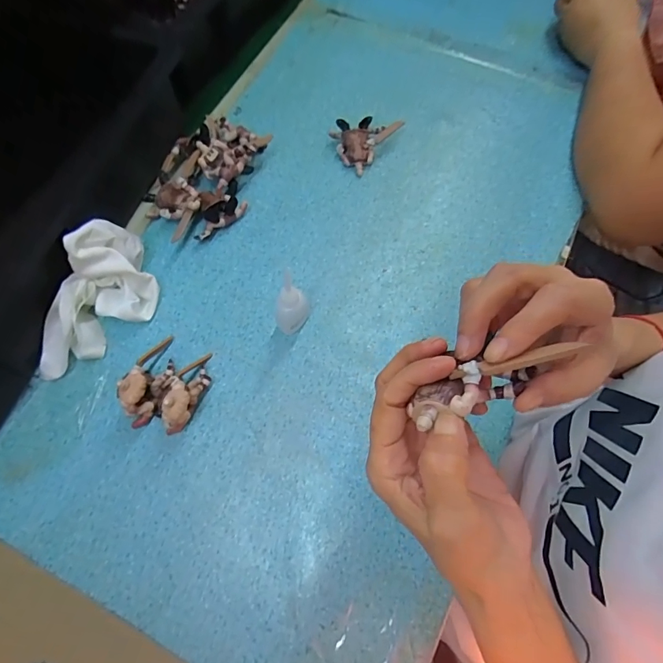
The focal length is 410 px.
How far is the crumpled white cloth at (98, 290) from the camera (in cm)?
37.2
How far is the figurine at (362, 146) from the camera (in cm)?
47.8
